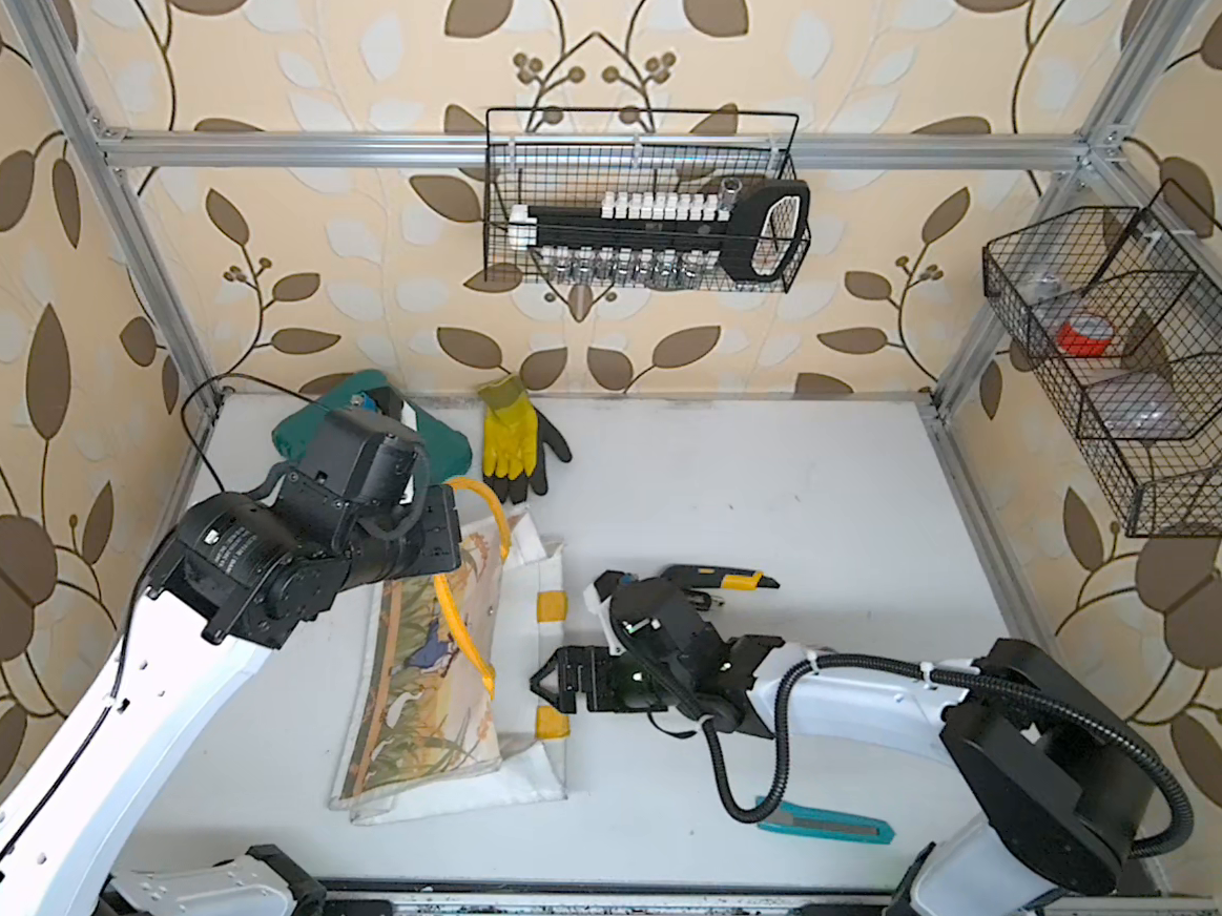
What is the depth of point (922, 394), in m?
1.253
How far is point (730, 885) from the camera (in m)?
0.798
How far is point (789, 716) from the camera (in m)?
0.590
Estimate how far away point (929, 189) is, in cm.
99.2
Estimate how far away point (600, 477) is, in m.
1.157
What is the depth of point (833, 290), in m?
1.111
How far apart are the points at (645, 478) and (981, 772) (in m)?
0.709
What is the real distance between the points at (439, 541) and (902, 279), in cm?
84.8
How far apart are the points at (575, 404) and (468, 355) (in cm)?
18.6
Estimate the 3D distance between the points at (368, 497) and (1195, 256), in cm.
84.7
